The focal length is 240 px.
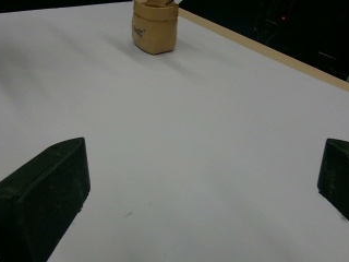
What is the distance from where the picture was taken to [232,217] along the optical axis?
0.634 ft

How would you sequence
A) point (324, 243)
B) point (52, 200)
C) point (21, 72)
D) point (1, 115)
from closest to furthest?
point (52, 200) < point (324, 243) < point (1, 115) < point (21, 72)

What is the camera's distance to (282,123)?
0.960ft

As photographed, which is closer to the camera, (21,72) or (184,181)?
(184,181)

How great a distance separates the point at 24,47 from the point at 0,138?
218mm

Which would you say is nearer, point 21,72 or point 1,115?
point 1,115

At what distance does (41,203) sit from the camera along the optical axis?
63 millimetres

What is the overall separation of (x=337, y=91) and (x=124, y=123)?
1.096 feet

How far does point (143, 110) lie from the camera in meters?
0.291

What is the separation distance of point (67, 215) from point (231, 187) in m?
0.166

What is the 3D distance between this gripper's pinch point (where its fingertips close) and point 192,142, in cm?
14.4

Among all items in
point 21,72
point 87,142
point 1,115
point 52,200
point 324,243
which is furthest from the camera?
point 21,72

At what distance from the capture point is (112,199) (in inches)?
7.83

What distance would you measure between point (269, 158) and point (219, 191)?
7.4 centimetres

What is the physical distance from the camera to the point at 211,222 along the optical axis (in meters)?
0.189

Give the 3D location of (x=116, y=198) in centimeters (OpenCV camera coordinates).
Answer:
(-4.9, 5.6, 20.0)

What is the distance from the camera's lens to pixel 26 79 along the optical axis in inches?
12.74

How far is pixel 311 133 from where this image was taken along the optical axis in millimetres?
282

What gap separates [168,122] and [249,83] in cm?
16.1

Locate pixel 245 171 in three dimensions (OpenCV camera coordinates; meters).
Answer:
(0.069, 0.040, 0.230)

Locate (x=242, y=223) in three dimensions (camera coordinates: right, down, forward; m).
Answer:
(0.056, 0.075, 0.190)

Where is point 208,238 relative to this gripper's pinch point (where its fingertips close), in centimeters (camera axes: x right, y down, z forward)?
(1.4, 7.4, 6.7)

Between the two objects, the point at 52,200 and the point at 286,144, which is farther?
the point at 286,144

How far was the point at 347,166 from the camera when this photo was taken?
0.248ft

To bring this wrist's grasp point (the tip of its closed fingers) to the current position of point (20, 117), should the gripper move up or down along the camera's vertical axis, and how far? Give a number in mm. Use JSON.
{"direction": "up", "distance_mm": 24}

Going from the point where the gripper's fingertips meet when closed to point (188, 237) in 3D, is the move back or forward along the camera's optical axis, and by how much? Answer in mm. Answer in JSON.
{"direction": "forward", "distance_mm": 67}

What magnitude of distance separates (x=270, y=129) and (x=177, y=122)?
11.4 centimetres
